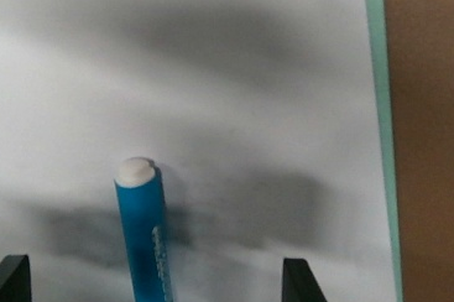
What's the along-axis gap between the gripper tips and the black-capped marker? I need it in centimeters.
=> I can't find the black-capped marker in this picture.
Where in the image can you see the marker?
=> (146, 285)
